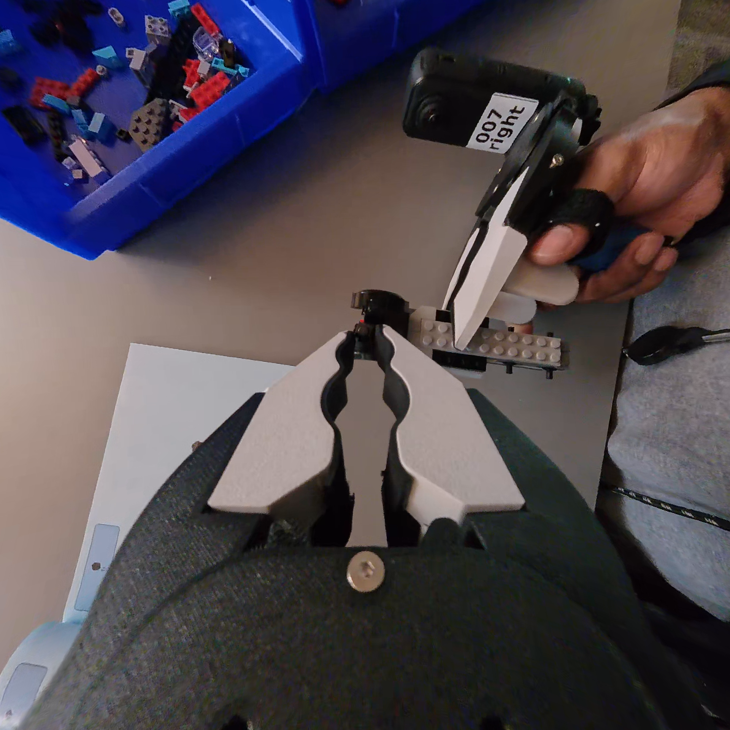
lens-to-point at (635,513) distance	221 mm.
lens-to-point at (321,12) distance	266 mm.
lens-to-point at (477,36) distance	274 mm.
